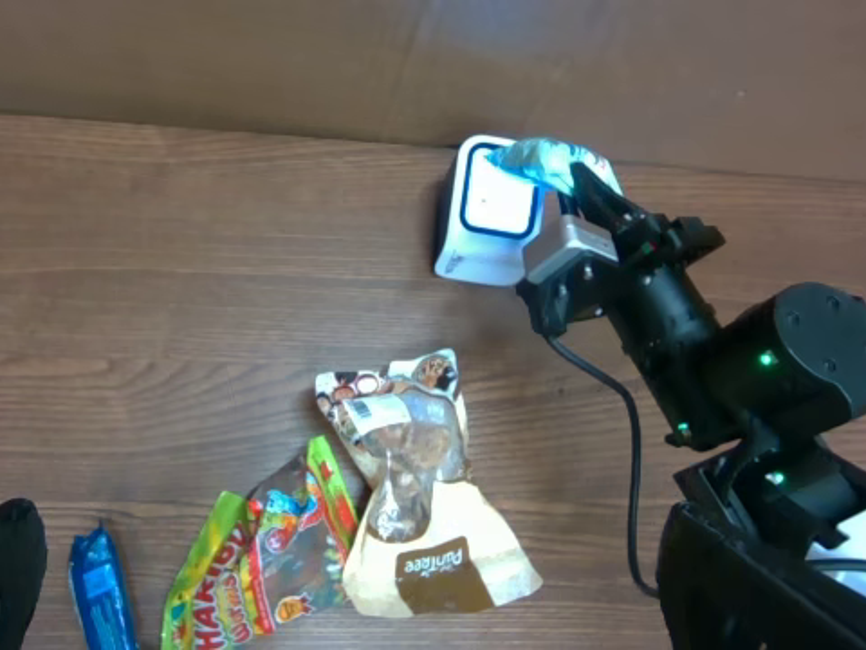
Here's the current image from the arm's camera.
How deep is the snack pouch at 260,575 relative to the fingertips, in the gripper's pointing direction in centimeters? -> 24.3 cm
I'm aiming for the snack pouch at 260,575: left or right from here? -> left
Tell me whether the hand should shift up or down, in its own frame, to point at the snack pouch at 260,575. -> down
